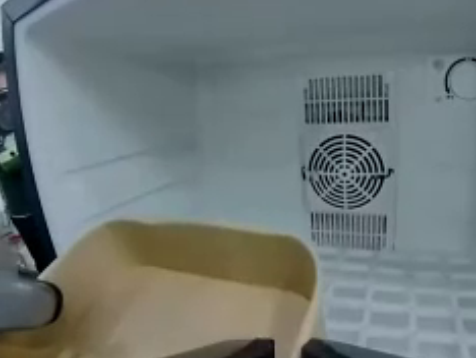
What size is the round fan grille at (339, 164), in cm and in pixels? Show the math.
True size ≈ 8.1 cm
Opposite edges: (319, 144), (374, 199)
Size in pixels = √((374 - 319)² + (199 - 144)²) = 78 px
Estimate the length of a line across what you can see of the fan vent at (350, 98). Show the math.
True size ≈ 8.8 cm
Opposite edges: (303, 100), (388, 98)
Size in pixels = √((388 - 303)² + (100 - 98)²) = 85 px
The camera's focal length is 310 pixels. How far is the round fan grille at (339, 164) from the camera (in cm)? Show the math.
Distance from the camera = focal length · true size / size in pixels = 310 · 8.1 / 78 = 32.2 cm
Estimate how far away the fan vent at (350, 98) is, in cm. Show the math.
Distance from the camera = focal length · true size / size in pixels = 310 · 8.8 / 85 = 32.1 cm
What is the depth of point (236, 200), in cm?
38.3
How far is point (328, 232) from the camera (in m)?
0.354
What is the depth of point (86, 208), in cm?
22.4
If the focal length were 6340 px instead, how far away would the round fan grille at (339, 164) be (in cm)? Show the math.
Distance from the camera = focal length · true size / size in pixels = 6340 · 8.1 / 78 = 658.4 cm
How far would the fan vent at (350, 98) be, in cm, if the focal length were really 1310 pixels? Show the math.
Distance from the camera = focal length · true size / size in pixels = 1310 · 8.8 / 85 = 135.6 cm
